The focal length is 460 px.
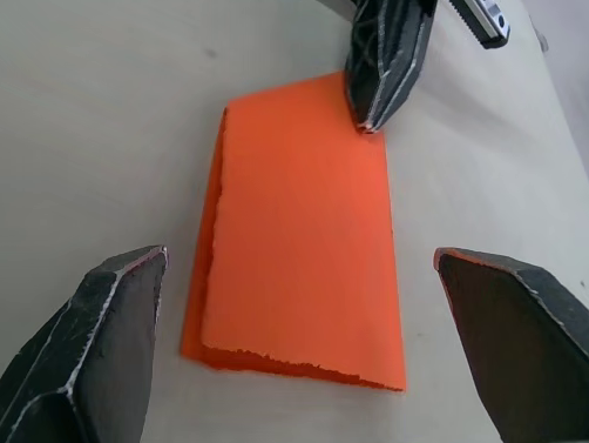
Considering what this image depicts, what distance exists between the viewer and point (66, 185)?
3.87 inches

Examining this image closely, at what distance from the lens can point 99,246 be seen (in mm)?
98

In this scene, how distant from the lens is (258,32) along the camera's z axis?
0.512 ft

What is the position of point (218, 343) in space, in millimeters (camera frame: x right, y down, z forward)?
(-17, 28, 106)

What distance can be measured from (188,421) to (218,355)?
1.5cm

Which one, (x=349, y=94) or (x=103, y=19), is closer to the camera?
(x=103, y=19)

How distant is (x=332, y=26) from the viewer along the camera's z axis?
0.188 m

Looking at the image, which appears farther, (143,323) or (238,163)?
(238,163)

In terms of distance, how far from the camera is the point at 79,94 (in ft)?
0.354

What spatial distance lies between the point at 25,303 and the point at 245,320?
48 millimetres

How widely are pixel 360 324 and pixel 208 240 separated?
0.047 metres

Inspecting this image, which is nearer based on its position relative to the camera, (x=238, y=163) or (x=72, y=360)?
(x=72, y=360)

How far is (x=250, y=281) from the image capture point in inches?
4.57

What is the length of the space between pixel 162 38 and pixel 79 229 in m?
0.065

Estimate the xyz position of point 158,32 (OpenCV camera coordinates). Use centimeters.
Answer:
(-4.0, -5.5, 13.0)

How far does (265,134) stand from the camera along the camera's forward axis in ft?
0.454

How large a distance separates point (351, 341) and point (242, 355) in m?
0.031

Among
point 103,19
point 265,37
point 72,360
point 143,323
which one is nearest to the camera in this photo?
point 72,360

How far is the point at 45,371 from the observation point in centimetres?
5.9

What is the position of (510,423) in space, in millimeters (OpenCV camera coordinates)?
(35, 33, 76)

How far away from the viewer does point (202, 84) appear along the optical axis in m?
0.132

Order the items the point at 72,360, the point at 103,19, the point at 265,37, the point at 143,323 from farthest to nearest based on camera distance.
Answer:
the point at 265,37
the point at 103,19
the point at 143,323
the point at 72,360

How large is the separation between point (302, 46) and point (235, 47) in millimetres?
33
